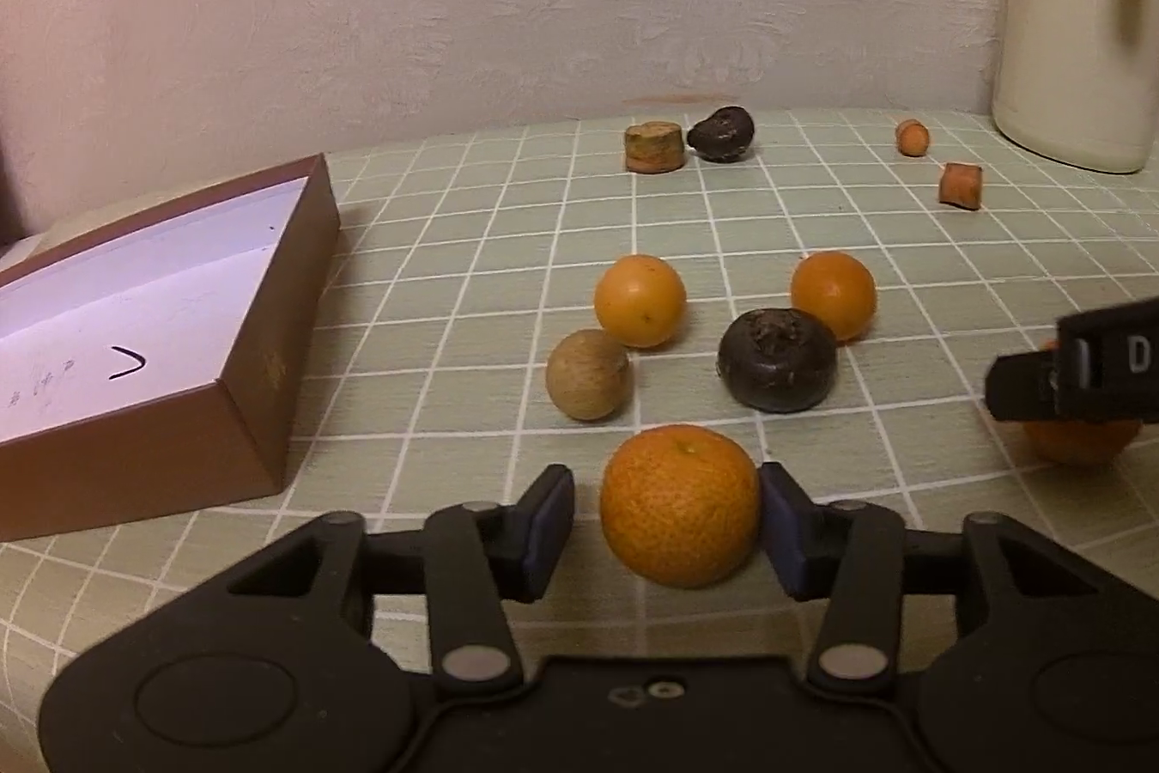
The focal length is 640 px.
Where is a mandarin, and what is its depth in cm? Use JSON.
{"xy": [681, 504], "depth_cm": 12.7}
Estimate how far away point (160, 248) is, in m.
0.292
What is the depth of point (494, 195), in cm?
35.0
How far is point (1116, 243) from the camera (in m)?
0.284
